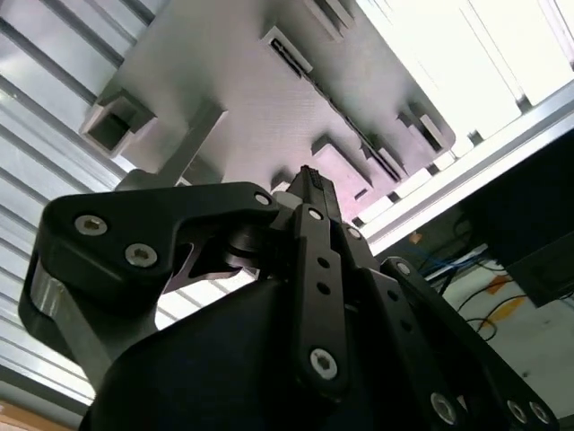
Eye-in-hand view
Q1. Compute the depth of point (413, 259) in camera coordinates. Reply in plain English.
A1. Estimated at 1385 mm.

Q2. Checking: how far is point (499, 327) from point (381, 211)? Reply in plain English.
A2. Approximately 1457 mm.

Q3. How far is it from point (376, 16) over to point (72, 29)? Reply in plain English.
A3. ~212 mm

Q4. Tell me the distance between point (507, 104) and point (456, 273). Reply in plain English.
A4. Roughly 1134 mm.

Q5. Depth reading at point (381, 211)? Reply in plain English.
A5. 321 mm from the camera.

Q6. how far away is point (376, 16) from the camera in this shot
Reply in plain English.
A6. The camera is 237 mm from point (376, 16).

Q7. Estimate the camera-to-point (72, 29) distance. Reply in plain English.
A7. It's about 248 mm away.

